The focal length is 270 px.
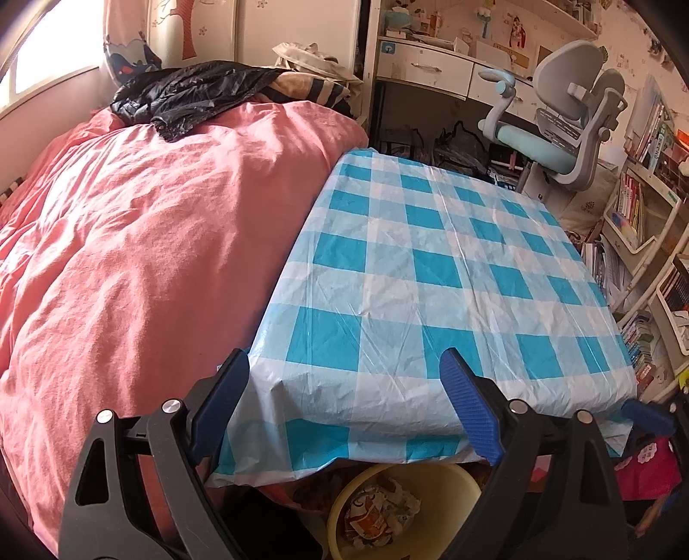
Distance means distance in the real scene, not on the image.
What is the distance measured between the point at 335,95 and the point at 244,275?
0.67m

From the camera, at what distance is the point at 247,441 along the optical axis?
0.18m

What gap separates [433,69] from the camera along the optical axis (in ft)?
2.67

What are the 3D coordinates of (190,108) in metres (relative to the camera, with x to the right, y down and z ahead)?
(-0.356, -0.401, 0.449)

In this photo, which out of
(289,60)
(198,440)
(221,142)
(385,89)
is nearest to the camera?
(198,440)

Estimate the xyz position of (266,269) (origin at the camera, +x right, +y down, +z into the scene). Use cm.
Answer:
(-8.0, -1.1, 27.0)

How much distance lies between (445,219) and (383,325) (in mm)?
229

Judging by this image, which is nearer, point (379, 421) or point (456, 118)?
point (379, 421)

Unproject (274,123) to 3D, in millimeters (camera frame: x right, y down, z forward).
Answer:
(-139, -316, 458)

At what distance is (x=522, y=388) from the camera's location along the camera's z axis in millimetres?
185

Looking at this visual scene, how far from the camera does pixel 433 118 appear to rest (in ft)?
4.51

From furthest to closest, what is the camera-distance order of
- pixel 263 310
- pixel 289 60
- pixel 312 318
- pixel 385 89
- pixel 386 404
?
pixel 385 89 > pixel 289 60 > pixel 263 310 > pixel 312 318 > pixel 386 404

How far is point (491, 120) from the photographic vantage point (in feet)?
2.11

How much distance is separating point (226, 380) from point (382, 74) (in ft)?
4.07

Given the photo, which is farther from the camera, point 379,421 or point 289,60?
point 289,60

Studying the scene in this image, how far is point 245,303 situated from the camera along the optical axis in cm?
23.8

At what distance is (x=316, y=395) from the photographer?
18.3 centimetres

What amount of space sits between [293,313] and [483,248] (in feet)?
0.90

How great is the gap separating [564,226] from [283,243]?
1091 millimetres

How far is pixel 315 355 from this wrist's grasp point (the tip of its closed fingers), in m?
0.08

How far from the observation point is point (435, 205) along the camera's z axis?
1.320 feet

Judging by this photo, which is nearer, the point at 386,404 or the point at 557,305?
the point at 386,404

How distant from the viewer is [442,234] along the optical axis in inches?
13.51

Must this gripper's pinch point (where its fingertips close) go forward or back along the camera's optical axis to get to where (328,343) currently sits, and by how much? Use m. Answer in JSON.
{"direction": "forward", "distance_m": 0.079}

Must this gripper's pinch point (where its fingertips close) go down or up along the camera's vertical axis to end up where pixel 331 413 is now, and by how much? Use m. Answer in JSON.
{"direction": "down", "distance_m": 0.066}

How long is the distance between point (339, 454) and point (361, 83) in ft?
3.76

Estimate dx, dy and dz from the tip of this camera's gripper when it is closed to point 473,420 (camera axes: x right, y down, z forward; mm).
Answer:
(46, 14, -55)
